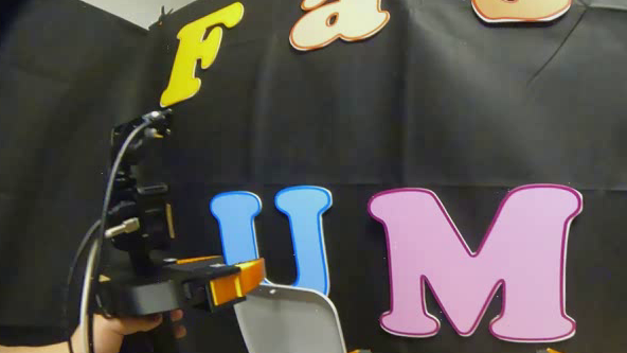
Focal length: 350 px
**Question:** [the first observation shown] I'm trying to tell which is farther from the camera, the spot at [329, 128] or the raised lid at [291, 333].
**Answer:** the spot at [329, 128]

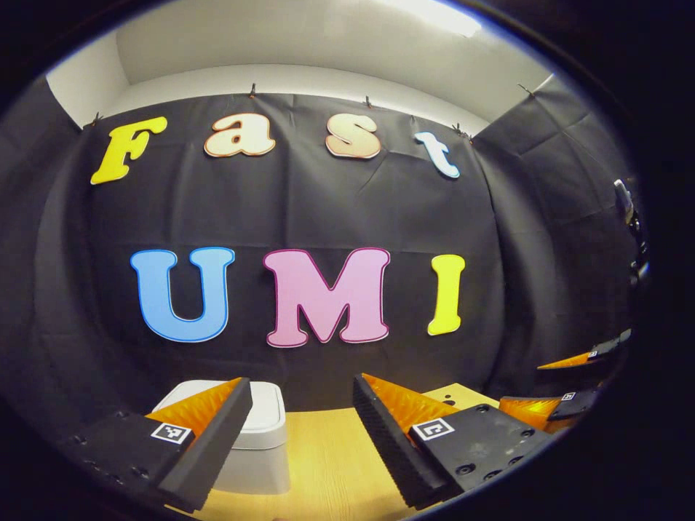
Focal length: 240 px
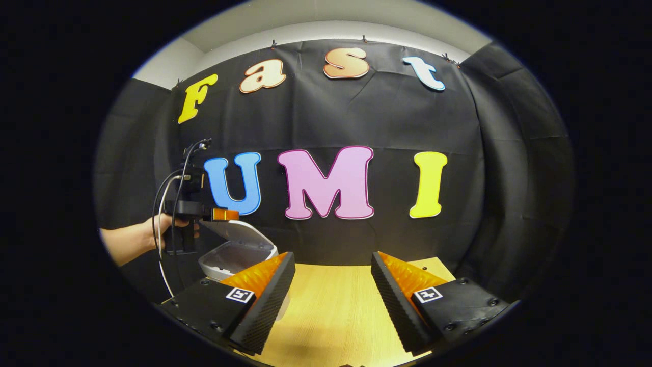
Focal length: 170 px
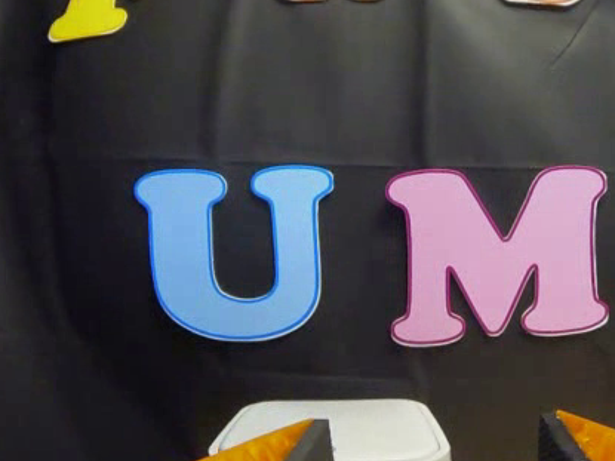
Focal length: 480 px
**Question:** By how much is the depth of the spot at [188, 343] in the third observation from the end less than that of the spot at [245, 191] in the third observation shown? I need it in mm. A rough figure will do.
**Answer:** 156 millimetres

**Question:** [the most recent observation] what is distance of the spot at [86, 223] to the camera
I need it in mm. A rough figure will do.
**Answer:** 803 millimetres

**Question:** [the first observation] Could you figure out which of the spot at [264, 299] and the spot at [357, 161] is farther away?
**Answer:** the spot at [357, 161]

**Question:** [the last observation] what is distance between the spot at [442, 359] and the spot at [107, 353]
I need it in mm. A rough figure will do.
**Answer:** 602 millimetres

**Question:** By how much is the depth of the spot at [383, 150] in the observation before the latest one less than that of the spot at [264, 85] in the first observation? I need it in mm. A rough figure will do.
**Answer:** 208 millimetres

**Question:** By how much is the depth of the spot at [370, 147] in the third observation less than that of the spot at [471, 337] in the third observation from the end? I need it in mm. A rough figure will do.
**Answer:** 149 millimetres

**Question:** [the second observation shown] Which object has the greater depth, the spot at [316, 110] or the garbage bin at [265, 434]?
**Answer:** the spot at [316, 110]

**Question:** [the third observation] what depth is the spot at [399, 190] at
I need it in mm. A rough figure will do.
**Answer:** 630 millimetres

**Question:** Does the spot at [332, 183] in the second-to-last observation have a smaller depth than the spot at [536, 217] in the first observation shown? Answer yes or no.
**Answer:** no

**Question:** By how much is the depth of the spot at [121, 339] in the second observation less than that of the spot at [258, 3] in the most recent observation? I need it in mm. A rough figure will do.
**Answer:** 335 millimetres

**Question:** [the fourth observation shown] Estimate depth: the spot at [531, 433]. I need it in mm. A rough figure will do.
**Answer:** 700 millimetres

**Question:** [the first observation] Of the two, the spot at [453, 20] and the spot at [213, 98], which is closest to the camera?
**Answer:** the spot at [453, 20]

